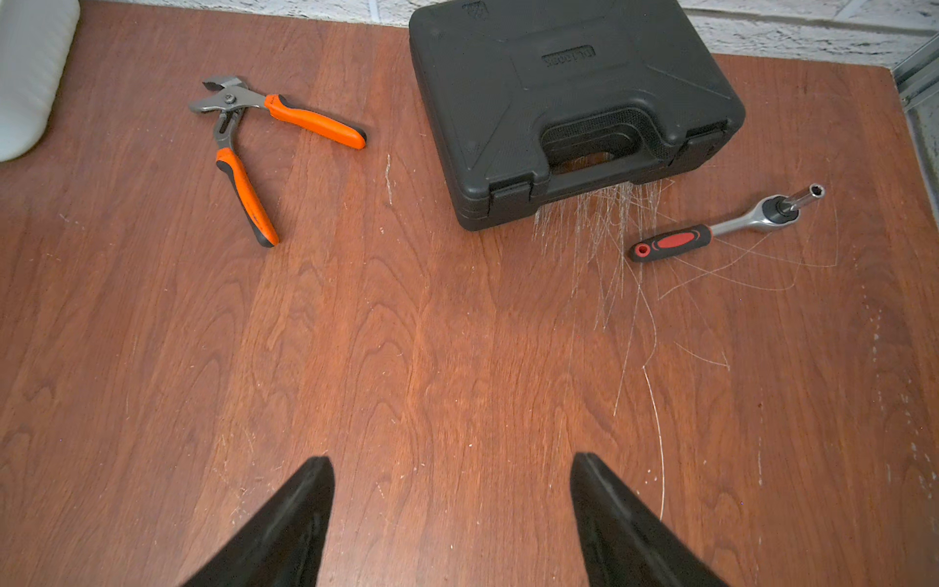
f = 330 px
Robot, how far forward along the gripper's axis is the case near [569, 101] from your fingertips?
224mm
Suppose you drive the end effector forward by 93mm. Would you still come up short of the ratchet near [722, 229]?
yes
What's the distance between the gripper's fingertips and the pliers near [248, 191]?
300mm
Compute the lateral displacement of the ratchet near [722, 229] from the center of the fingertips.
right by 228mm
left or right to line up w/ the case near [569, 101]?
right
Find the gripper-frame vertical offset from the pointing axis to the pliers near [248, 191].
up by 31mm
